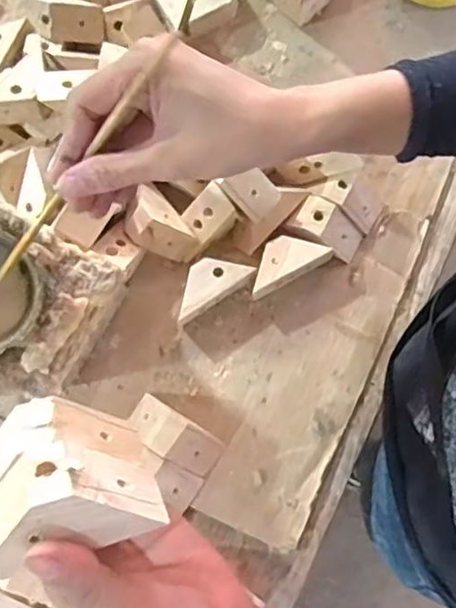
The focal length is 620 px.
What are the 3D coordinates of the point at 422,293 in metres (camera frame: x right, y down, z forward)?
(0.189, -0.010, 0.590)

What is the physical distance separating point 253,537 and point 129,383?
0.173 m

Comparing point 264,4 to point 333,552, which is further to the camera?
point 333,552

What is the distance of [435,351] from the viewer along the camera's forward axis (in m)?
0.439

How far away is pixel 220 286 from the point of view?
558 mm

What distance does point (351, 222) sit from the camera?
0.582 m

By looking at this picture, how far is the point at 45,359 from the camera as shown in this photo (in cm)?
43.9

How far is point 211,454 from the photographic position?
55.9cm

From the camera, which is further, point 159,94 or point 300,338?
point 300,338

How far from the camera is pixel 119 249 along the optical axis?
57.2cm

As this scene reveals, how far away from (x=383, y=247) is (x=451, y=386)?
0.255 m

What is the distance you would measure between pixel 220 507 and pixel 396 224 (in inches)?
12.17

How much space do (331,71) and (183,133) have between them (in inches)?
14.61

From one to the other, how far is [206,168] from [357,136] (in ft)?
0.280

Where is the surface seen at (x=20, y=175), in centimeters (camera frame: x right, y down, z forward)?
(-18.5, -11.6, 57.3)

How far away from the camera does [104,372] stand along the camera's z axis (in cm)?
58.3

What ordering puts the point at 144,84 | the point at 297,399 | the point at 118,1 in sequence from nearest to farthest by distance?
the point at 144,84, the point at 297,399, the point at 118,1

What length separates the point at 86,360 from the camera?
1.926 ft

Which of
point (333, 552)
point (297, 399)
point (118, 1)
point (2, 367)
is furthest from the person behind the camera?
point (333, 552)

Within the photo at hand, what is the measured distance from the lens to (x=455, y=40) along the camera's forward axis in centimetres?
64.2

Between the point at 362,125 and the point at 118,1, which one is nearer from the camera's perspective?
the point at 362,125

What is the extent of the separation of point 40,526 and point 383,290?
0.403 m

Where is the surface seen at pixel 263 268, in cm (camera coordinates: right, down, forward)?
(3.2, -3.3, 56.2)
